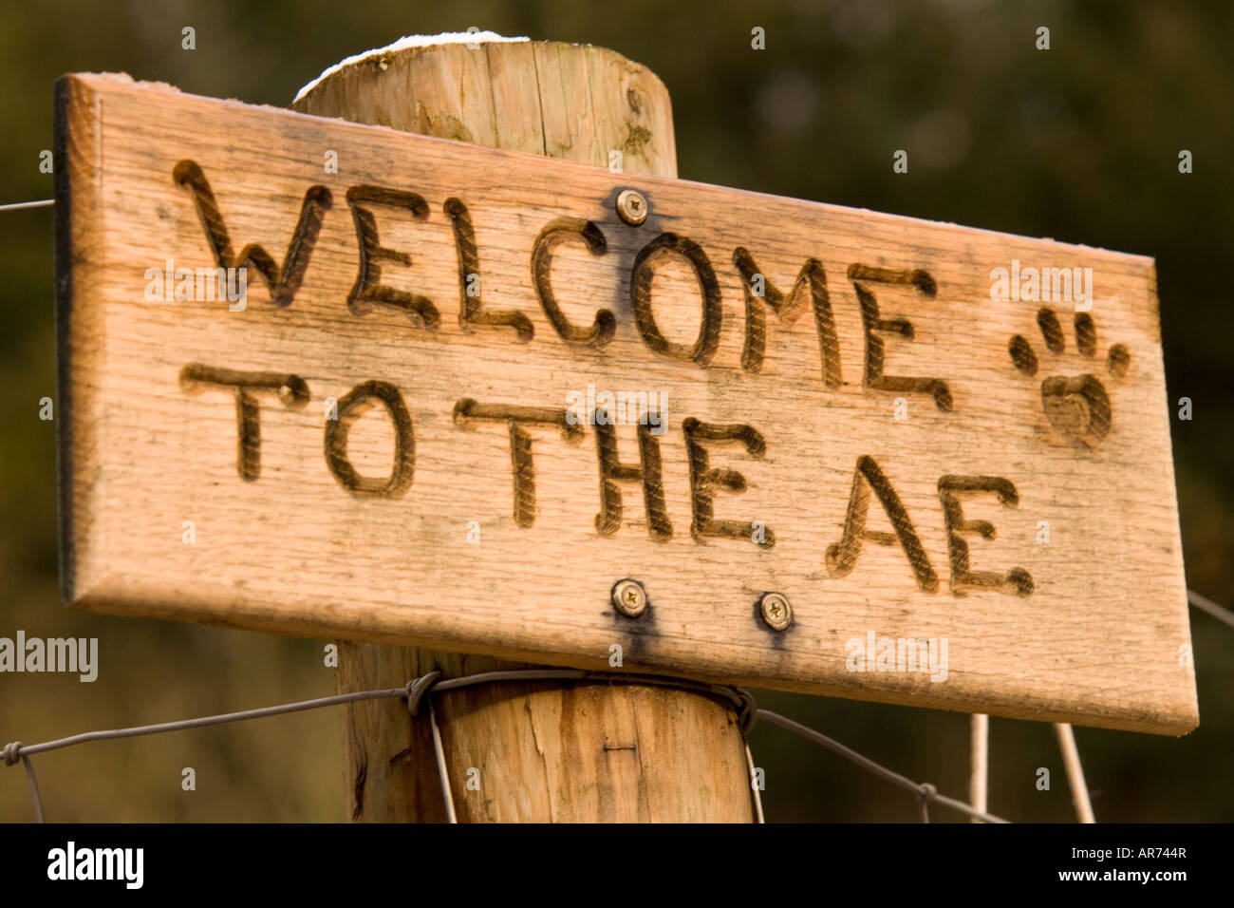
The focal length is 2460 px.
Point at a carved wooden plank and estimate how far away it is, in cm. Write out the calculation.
Location: (550, 500)
Edge pixels: (65, 317), (1171, 525)
Size in pixels = √((1171 − 65)² + (525 − 317)²) = 1125 px
True size ≈ 33.7 cm
Depth = focal length × true size / size in pixels = 2460 × 33.7 / 1125 = 73.7 cm
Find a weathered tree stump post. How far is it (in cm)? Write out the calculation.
Location: (527, 722)
Edge pixels: (502, 42), (551, 821)
Size in pixels = √((551 − 502)² + (821 − 42)²) = 781 px
True size ≈ 24.2 cm
Depth = focal length × true size / size in pixels = 2460 × 24.2 / 781 = 76.2 cm
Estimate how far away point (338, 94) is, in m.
0.800
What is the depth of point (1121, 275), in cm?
85.0
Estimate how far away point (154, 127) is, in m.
0.692
